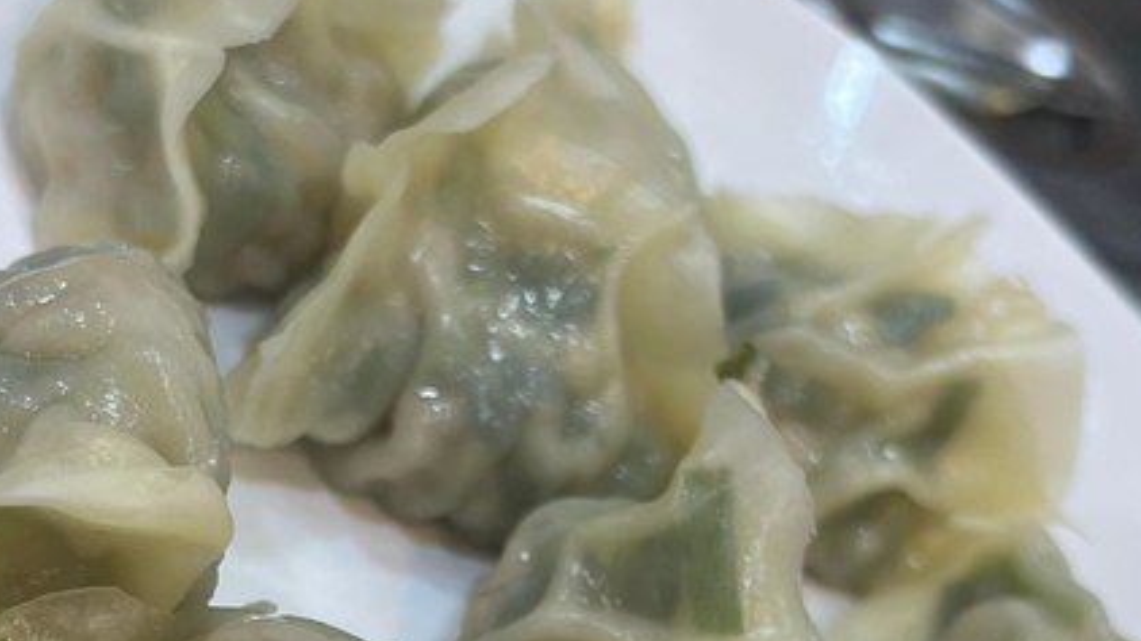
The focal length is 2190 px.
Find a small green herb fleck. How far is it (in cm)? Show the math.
Pixel: (712, 553)
Edges: (704, 469), (717, 634)
Size in pixels = √((717 - 704)² + (634 - 469)²) = 166 px
Real size ≈ 1.4 cm
Depth = focal length × real size / size in pixels = 2190 × 1.4 / 166 = 18.5 cm
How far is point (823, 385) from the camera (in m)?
0.230
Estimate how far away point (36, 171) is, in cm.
20.6
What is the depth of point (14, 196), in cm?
20.4
